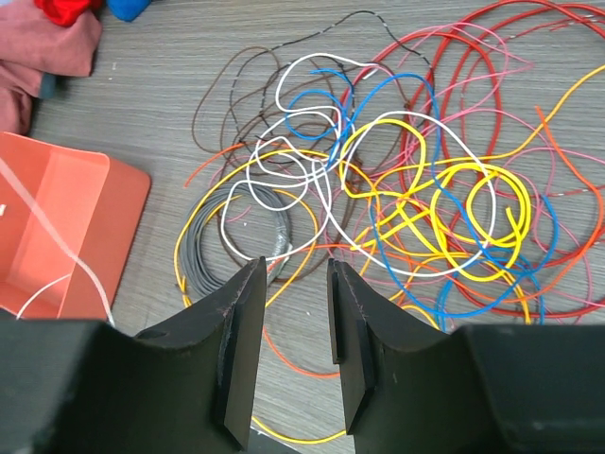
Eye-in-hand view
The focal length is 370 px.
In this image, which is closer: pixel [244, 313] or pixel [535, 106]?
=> Pixel [244, 313]
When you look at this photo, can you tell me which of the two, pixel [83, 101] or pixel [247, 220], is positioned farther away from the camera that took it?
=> Pixel [83, 101]
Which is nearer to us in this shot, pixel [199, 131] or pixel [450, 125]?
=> Pixel [450, 125]
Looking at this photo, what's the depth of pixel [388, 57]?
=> 0.337m
